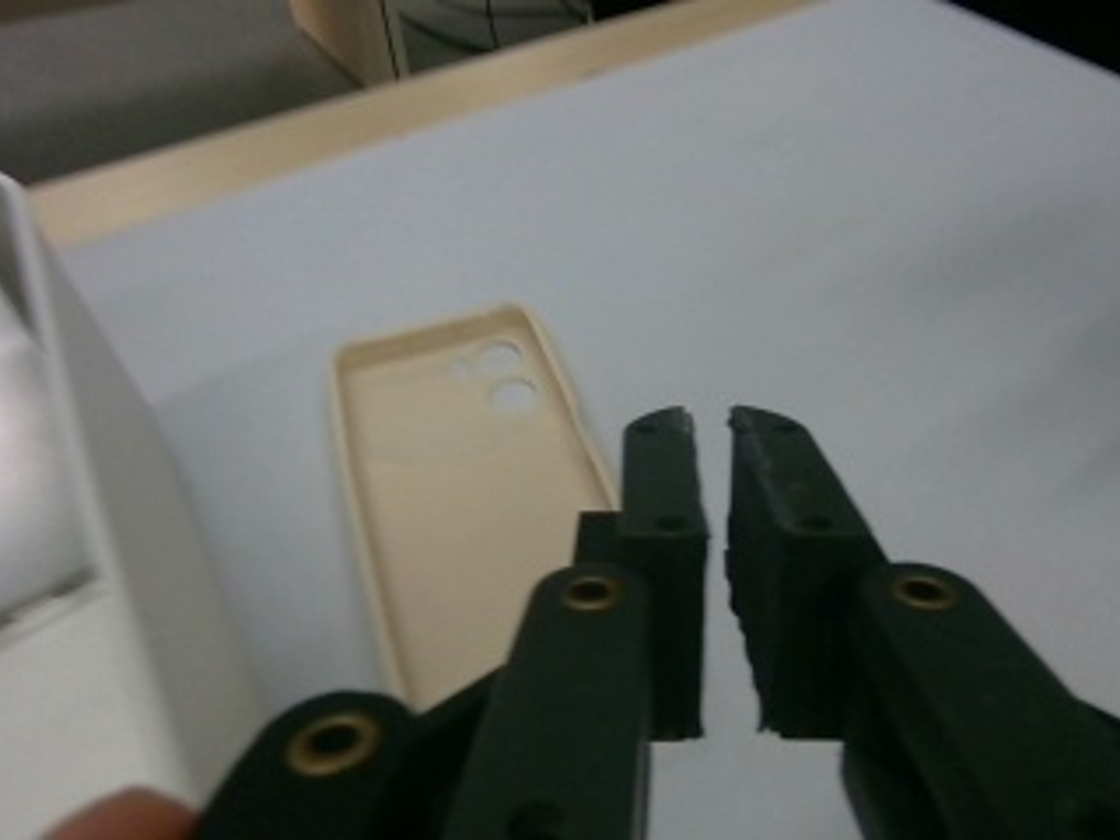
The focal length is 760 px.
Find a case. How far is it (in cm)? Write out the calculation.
Location: (449, 509)
Endpoints: (355, 533), (603, 471)
Size in the image = √((603 − 355)² + (533 − 471)²) = 256 px
True size ≈ 8.3 cm
Distance = focal length × true size ÷ size in the image = 760 × 8.3 ÷ 256 = 24.6 cm
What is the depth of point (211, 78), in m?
1.813
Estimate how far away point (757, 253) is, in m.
0.351
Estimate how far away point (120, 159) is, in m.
1.587
